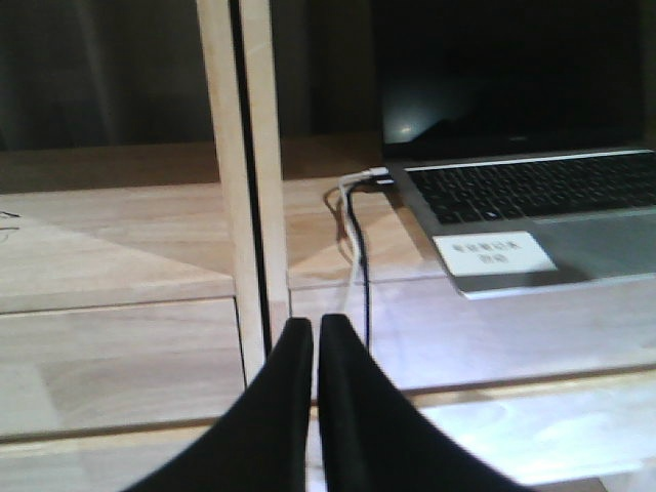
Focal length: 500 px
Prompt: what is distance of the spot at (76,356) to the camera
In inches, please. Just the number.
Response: 16.4

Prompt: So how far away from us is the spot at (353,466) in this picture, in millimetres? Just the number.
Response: 63

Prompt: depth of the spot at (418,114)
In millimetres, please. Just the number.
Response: 549

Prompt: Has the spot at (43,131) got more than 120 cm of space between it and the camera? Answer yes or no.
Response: no

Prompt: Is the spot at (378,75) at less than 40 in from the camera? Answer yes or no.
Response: yes

